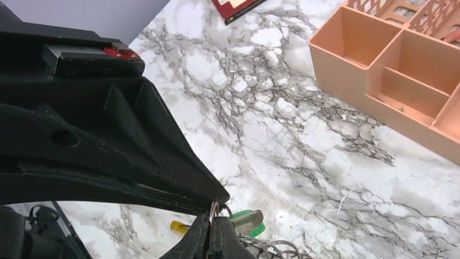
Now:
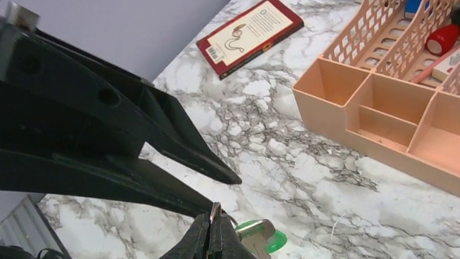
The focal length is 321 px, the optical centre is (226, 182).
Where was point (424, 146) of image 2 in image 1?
[452, 118]
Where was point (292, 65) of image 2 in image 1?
[309, 11]
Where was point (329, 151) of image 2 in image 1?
[343, 117]
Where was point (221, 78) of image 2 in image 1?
[227, 23]
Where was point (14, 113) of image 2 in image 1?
moved
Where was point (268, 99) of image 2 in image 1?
[279, 51]
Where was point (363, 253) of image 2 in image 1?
[371, 232]
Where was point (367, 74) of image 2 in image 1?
[398, 30]
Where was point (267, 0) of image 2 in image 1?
out of view
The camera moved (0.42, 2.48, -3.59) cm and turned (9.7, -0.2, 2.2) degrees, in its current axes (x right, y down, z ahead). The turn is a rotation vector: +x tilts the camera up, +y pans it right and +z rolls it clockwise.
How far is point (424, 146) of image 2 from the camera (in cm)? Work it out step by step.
Match in image 1: (452, 118)
Lens distortion: small
Without the rotation = (452, 118) rotated by (-9.7, 0.2, -2.2) degrees = (447, 165)
Parallax in x = 447 − 424 = 23 px
Pixels from centre = 447 − 226 = 221 px
Depth = (focal length × move right − pixels from centre × move ahead) / parallax = (321 × 0.42 − 221 × (-3.59)) / 23 = (134.82 − (-793.39)) / 23 = 928.21 / 23 = 40.4 cm
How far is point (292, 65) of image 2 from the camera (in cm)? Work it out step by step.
Match in image 1: (309, 11)
Lens distortion: small
Without the rotation = (309, 11) rotated by (-9.7, 0.2, -2.2) degrees = (299, 73)
Parallax in y = 73 − 65 = 8 px, too small to triangulate
Depth by eye ≈ 58.9 cm
